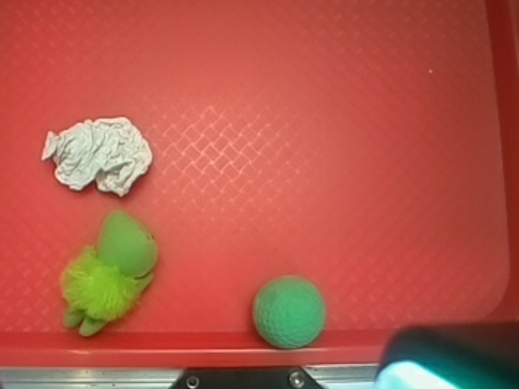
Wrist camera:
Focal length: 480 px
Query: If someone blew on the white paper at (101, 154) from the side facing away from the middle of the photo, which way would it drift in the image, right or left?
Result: right
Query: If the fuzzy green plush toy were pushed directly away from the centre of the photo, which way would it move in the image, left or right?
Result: left
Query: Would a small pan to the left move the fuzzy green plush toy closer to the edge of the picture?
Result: no
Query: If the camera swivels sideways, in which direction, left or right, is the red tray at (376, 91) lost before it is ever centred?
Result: left
